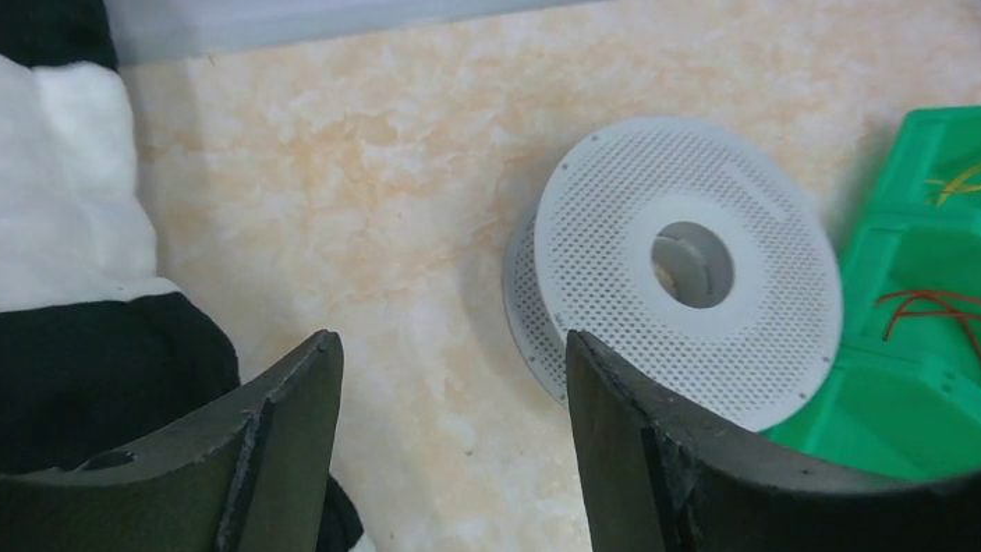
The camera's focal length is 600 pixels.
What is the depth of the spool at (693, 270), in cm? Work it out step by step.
Actual span ≈ 20.8 cm
Edges: (509, 244), (840, 292)
Span in pixels = √((840 - 509)² + (292 - 244)²) = 334 px
Distance = focal length · actual span / span in pixels = 600 · 20.8 / 334 = 37.4 cm
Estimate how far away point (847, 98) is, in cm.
51.9
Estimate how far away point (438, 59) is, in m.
0.448
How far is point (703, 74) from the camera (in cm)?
49.4
